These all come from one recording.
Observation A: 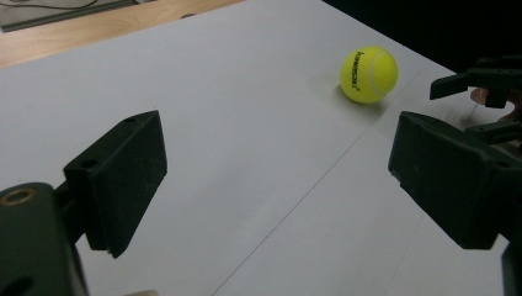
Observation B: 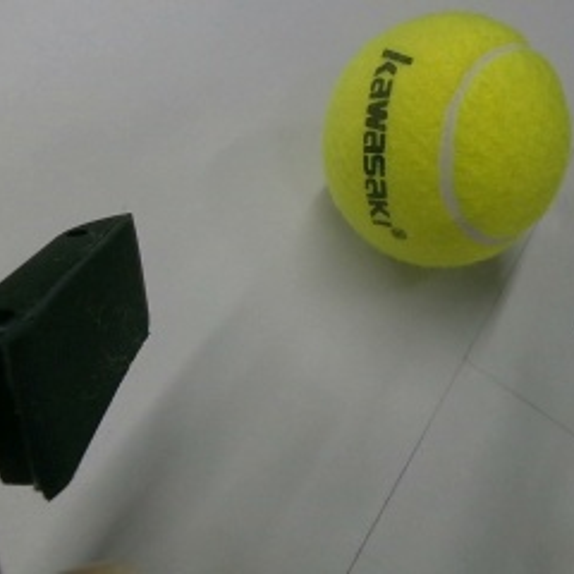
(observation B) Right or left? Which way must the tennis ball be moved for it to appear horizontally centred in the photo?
Left.
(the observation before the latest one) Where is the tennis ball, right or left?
Right.
